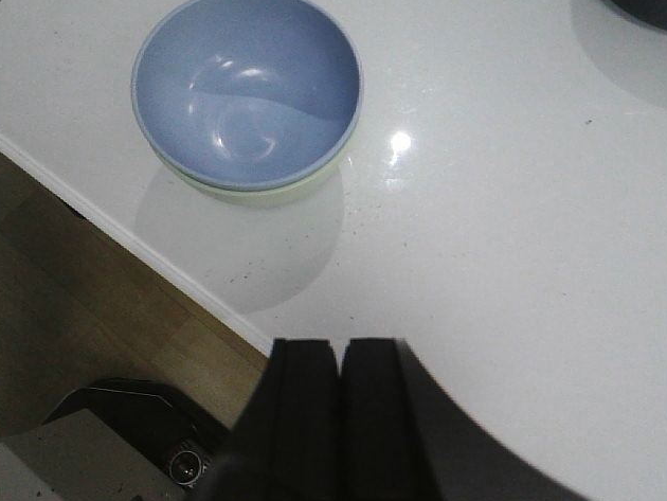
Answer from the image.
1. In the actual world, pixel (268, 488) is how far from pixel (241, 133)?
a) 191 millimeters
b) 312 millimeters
b) 312 millimeters
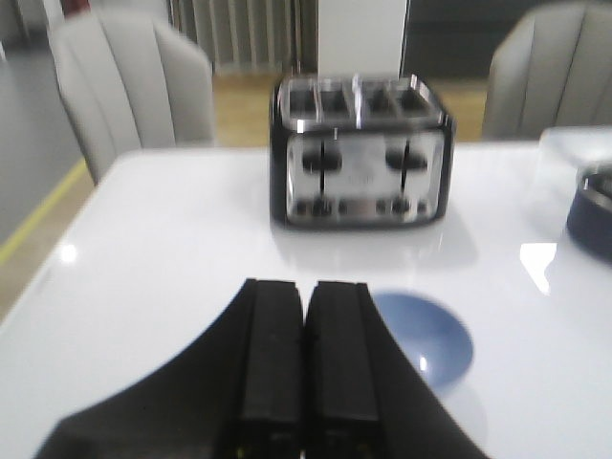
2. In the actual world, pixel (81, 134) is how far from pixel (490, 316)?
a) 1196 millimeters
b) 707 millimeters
a) 1196 millimeters
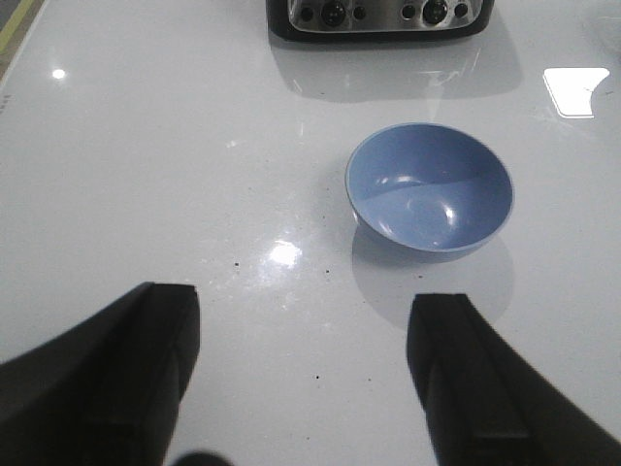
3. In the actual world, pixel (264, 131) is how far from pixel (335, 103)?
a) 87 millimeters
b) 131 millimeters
a) 87 millimeters
